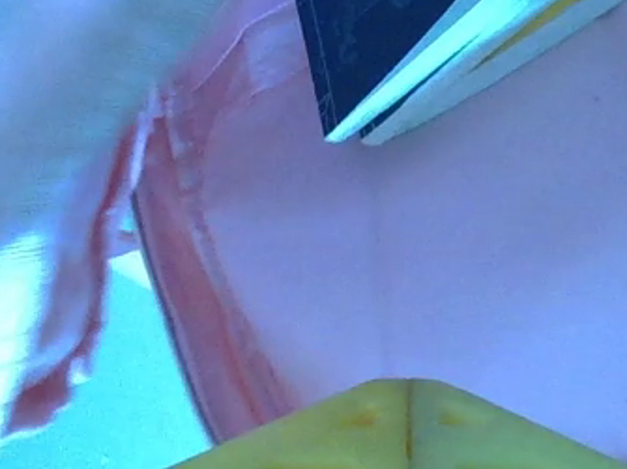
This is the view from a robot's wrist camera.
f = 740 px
How far apart, point to point, are the point at <393, 361> and the point at <455, 357>? [centimeters] Format: JSON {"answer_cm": 2.7}
Is the point at <393, 127> at less than 50 cm from the camera? Format: JSON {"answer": true}
How far is the point at <178, 271> from where the picture was taken? [centimeters] Format: JSON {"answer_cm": 34.1}
